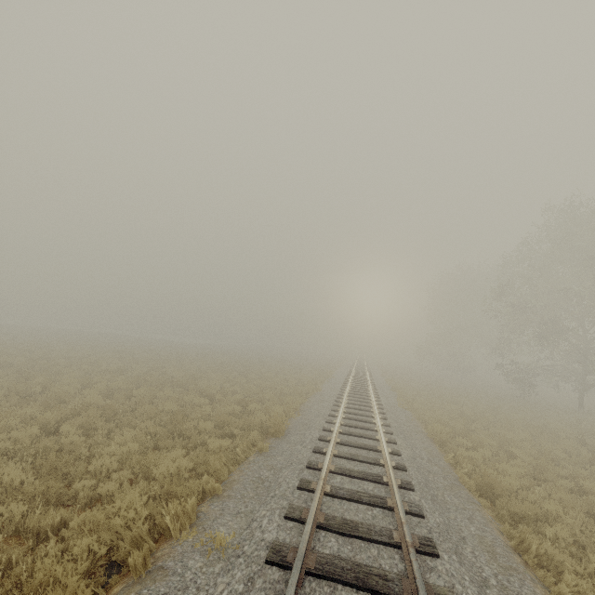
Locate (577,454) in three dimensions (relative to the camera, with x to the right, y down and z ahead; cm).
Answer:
(1167, 652, 1239)

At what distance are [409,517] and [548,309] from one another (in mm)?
24141

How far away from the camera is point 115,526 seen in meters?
4.94

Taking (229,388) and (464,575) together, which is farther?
(229,388)

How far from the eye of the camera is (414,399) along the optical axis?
20.4 metres

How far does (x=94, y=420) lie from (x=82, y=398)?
143 inches

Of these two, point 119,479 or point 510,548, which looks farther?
point 119,479

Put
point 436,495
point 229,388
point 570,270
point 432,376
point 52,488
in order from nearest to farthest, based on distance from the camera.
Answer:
point 52,488 < point 436,495 < point 229,388 < point 570,270 < point 432,376

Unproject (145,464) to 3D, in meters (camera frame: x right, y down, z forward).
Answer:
(-3.54, 3.89, 6.93)

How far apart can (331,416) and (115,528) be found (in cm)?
880

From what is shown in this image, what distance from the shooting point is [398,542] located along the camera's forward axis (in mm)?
4781

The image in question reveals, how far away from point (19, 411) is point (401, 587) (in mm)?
11179

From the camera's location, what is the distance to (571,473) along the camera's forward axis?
32.9 feet

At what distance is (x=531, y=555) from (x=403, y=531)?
260 centimetres

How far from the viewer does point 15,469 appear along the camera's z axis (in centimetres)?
607

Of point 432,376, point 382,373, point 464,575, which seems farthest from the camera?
point 432,376

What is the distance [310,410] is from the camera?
13.8 metres

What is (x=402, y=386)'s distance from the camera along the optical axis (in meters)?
26.1

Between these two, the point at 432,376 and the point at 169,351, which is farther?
the point at 432,376

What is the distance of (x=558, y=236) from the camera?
25.5 metres

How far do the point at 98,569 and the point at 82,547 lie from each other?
494mm

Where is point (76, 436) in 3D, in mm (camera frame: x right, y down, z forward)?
(-5848, 3681, 7879)
